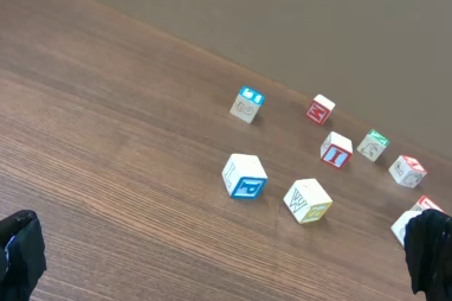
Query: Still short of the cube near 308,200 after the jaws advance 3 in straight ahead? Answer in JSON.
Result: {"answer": true}
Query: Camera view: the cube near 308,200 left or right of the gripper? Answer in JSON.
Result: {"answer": "right"}
